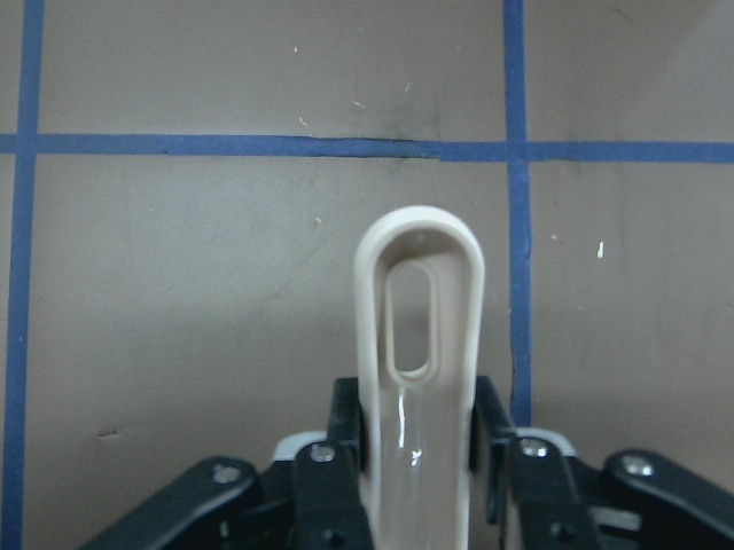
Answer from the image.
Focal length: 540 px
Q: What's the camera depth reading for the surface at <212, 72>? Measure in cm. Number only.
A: 26.0
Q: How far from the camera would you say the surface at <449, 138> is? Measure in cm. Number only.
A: 25.8
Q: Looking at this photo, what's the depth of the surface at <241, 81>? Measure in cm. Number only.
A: 25.9
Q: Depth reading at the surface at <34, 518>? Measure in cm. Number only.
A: 24.8
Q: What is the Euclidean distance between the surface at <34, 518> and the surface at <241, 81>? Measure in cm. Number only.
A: 22.8
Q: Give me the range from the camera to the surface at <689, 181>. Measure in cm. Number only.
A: 25.7
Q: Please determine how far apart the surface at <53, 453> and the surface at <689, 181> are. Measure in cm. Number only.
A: 32.8
